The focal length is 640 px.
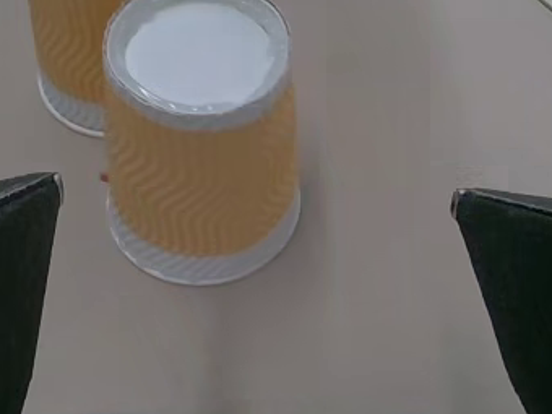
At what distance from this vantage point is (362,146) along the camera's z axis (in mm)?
268

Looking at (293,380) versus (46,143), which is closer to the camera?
(293,380)

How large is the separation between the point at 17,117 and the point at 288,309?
0.445ft

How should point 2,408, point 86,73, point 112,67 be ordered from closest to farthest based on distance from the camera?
point 2,408, point 112,67, point 86,73

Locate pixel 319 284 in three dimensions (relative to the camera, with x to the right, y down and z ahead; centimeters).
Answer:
(1.5, 2.7, 23.6)

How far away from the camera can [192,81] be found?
171 millimetres

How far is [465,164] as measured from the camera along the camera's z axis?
0.27 m

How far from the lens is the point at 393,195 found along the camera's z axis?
25.7 cm

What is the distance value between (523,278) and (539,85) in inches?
9.11

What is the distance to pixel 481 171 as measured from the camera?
0.27 metres

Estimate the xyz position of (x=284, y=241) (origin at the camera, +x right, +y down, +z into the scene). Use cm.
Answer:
(0.3, 1.2, 23.9)

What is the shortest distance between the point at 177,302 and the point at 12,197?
0.15m

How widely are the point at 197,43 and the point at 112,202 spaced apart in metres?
0.07

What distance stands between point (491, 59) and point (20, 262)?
0.875ft

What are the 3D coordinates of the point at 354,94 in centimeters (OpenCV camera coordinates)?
(3.4, -4.9, 28.1)

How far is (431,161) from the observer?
267 millimetres

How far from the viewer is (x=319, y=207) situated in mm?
252

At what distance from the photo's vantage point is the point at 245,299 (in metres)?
0.23

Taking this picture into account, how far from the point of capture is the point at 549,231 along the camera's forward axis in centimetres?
8.1

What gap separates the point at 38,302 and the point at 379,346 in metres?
0.16

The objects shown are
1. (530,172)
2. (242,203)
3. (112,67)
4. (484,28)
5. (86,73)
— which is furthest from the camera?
(484,28)

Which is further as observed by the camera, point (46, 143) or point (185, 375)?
point (46, 143)

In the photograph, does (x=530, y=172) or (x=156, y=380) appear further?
(x=530, y=172)
